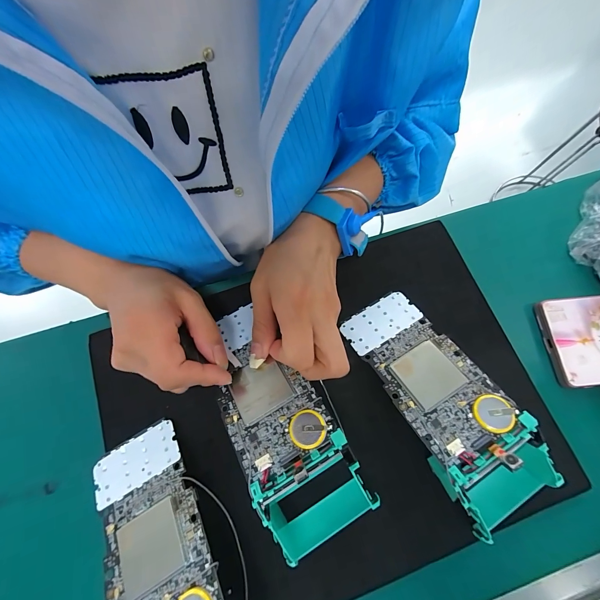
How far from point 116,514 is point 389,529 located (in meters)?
0.195

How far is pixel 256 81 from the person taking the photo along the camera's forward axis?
0.522 ft

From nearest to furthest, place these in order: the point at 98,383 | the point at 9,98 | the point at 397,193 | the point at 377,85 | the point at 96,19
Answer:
1. the point at 96,19
2. the point at 9,98
3. the point at 377,85
4. the point at 98,383
5. the point at 397,193

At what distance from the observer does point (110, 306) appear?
0.729ft

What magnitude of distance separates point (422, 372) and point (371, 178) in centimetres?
18.1

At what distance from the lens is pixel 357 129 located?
0.666 feet

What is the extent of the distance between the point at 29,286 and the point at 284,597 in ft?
1.117

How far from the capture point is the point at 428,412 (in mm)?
205

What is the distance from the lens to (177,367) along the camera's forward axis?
178mm

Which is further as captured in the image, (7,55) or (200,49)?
(200,49)

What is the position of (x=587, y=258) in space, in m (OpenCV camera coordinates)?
(0.275, -0.040, 0.278)

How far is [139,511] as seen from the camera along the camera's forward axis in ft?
0.650

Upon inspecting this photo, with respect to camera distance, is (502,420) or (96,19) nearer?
(96,19)

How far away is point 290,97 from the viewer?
0.443 ft

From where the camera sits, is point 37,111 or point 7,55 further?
point 37,111

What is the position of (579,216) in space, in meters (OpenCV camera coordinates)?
(0.290, -0.087, 0.302)

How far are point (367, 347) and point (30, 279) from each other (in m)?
0.319

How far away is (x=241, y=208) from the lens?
0.644 feet

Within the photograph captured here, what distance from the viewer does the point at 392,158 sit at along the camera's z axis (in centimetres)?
26.7

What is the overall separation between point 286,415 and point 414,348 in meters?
0.113

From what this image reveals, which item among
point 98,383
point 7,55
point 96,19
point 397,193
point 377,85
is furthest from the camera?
point 397,193

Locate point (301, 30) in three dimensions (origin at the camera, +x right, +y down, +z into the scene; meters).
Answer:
(0.000, -0.114, 0.124)

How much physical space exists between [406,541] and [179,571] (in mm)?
157
